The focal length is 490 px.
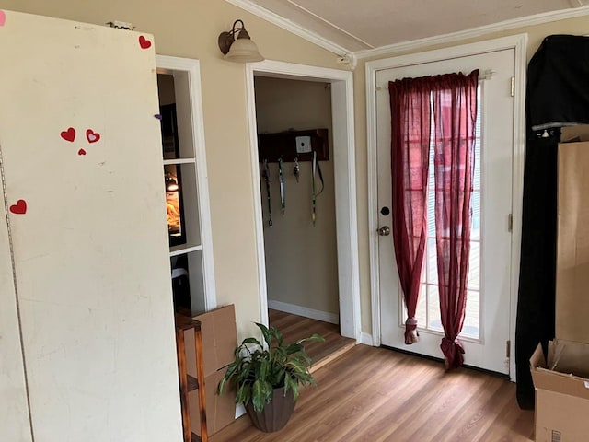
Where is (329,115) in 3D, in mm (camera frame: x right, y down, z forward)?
(271, -826, 3816)

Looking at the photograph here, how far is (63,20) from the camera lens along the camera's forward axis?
1.41m

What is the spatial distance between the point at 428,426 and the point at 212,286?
139 cm

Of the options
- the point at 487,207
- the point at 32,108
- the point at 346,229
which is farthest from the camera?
the point at 346,229

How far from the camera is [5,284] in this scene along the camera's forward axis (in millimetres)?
1335

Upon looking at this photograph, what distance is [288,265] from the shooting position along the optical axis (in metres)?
4.41

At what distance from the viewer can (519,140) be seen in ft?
9.19

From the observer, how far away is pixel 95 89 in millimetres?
1495

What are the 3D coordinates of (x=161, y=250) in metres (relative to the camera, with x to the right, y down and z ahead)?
(-0.46, 0.10, 1.70)

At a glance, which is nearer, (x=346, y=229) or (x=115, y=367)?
(x=115, y=367)

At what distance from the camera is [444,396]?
9.61ft

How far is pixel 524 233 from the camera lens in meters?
2.78

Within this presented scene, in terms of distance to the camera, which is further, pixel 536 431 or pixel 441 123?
pixel 441 123

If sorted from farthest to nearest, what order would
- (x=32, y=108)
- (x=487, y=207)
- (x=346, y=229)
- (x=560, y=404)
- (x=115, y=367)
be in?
1. (x=346, y=229)
2. (x=487, y=207)
3. (x=560, y=404)
4. (x=115, y=367)
5. (x=32, y=108)

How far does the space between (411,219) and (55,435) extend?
2.43 meters

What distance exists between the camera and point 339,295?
3.85 metres

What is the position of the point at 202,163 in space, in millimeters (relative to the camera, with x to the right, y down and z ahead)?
(-476, -299, 2529)

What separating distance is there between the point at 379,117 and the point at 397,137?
234 mm

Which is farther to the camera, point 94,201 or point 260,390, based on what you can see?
point 260,390

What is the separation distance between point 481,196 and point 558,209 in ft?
1.85

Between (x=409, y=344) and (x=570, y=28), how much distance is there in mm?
2188

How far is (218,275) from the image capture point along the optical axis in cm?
266

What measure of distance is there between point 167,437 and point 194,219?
113 centimetres
